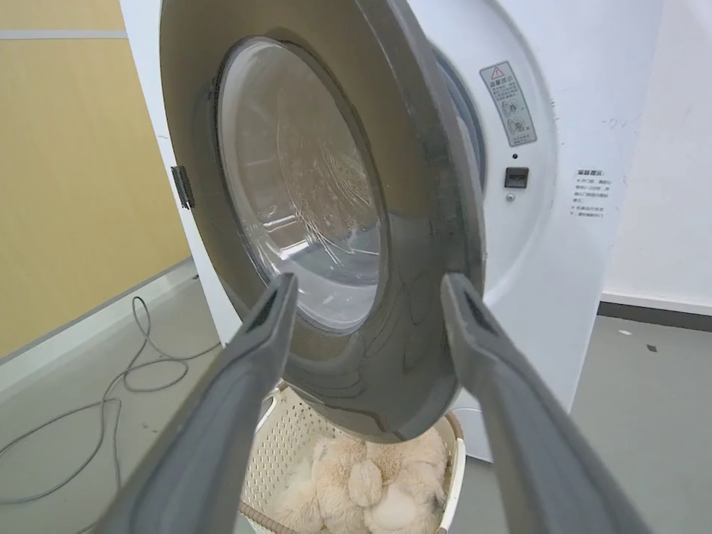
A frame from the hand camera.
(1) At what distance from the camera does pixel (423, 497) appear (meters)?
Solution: Around 0.425 meters
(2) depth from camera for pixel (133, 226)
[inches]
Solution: Around 43.1 inches
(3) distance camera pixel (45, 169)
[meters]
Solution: Around 0.874 meters
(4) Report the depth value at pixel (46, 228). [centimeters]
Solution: Around 89.9 centimeters
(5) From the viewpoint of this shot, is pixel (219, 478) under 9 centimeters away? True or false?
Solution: True
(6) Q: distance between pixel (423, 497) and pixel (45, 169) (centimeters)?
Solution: Around 108.1 centimeters
